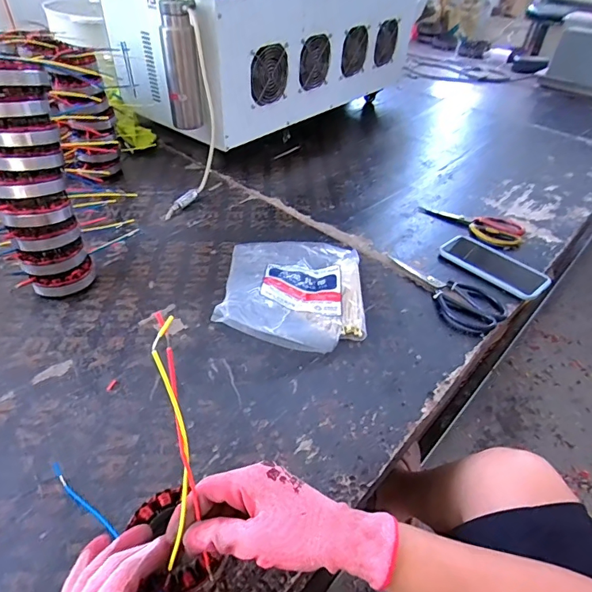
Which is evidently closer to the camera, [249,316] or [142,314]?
[249,316]

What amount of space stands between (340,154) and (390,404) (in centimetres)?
74.5

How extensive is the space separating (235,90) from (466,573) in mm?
858

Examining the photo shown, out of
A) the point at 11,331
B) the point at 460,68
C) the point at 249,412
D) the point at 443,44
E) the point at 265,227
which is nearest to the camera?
the point at 249,412

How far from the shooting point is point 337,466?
0.45 meters

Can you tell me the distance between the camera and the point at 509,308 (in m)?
0.64

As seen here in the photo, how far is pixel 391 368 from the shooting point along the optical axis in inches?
21.74

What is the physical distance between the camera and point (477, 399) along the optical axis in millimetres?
1191

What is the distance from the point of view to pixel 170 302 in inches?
24.58

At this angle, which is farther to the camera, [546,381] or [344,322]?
[546,381]

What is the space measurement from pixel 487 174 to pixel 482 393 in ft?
1.91

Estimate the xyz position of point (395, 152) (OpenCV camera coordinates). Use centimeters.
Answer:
(25.6, -36.9, 111.6)

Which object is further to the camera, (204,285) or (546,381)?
(546,381)

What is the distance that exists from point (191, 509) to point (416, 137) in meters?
1.17

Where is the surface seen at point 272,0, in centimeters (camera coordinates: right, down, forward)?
(-4.5, -56.1, 82.5)

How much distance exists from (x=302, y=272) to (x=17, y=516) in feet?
1.47

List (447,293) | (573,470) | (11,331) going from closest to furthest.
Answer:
(11,331)
(447,293)
(573,470)

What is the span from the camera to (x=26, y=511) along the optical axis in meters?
0.40

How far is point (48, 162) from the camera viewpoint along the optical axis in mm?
562

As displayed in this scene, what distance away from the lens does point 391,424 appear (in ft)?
1.60

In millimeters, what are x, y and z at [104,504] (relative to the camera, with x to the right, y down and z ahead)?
(-179, 195, 406)

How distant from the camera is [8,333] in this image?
1.851 feet

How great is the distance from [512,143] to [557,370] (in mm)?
651
